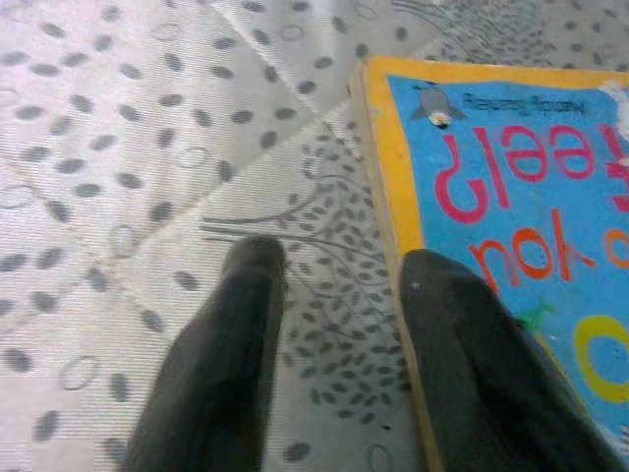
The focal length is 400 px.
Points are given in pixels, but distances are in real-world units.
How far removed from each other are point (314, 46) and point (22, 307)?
14.8cm

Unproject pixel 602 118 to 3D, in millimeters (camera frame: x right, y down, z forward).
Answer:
(135, -57, 192)

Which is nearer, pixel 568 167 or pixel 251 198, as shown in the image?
pixel 251 198

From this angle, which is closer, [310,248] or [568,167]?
[310,248]

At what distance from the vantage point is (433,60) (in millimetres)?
188

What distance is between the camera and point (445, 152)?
163 millimetres

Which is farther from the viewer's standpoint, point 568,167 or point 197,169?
point 568,167

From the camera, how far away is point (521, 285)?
151 millimetres

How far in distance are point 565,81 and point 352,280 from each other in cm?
15.0

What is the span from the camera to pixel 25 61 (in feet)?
0.476

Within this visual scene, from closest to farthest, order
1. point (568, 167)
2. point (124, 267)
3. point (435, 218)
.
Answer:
1. point (124, 267)
2. point (435, 218)
3. point (568, 167)

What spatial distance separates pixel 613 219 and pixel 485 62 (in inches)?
3.68

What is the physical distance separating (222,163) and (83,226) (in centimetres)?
5.2

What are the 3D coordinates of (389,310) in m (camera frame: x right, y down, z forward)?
(0.025, 0.027, 0.146)

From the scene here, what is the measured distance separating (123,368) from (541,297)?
0.148 meters

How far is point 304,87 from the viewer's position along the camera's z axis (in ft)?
0.549

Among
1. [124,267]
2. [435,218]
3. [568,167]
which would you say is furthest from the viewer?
[568,167]

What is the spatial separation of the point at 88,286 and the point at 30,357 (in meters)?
0.025

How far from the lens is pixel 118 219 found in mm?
135

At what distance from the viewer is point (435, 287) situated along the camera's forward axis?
0.081 m

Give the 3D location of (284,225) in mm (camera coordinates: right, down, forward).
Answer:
(-14, -4, 147)

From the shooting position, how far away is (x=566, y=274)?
0.158 m

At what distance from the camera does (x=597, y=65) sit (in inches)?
8.40
